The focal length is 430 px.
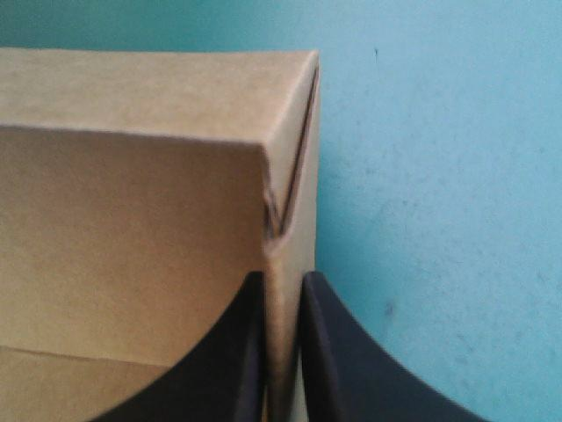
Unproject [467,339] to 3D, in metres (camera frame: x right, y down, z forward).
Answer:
(0.100, 0.080, 0.234)

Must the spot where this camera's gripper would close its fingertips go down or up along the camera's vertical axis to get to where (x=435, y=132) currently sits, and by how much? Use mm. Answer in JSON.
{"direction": "up", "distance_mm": 65}

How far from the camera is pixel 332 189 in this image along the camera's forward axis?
0.814 feet

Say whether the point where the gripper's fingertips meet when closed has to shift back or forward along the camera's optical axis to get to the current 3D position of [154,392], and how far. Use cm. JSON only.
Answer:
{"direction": "back", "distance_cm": 5.5}

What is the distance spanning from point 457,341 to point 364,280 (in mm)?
57

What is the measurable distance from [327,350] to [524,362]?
0.655 feet

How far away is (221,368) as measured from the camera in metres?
0.074

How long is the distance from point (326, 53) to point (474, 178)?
10.9 centimetres

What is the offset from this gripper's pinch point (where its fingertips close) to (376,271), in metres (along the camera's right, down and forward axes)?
(0.053, 0.013, 0.121)

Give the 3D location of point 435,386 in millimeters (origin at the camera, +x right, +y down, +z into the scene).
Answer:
(84, 105, 236)

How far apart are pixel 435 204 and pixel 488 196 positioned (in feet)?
0.091

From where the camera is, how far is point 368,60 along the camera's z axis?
0.249 m

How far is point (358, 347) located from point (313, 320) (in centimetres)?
1.4

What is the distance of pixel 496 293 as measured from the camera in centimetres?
23.4

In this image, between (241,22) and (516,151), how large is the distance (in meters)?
0.172

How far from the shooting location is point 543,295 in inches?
9.10

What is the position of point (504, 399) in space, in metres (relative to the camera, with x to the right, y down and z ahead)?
(0.118, 0.110, 0.230)

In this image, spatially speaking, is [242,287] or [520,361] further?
[520,361]

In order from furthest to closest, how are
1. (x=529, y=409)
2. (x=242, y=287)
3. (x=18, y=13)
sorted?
(x=18, y=13) > (x=529, y=409) > (x=242, y=287)

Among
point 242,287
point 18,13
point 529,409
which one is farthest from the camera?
point 18,13

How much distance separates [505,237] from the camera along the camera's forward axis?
0.236 meters

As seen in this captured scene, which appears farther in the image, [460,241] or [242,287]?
[460,241]

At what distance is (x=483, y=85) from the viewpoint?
0.241 meters

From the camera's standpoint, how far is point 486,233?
0.237m

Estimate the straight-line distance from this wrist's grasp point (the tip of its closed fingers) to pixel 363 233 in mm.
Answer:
131

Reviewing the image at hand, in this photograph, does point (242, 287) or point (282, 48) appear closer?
point (242, 287)

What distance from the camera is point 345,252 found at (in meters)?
0.246
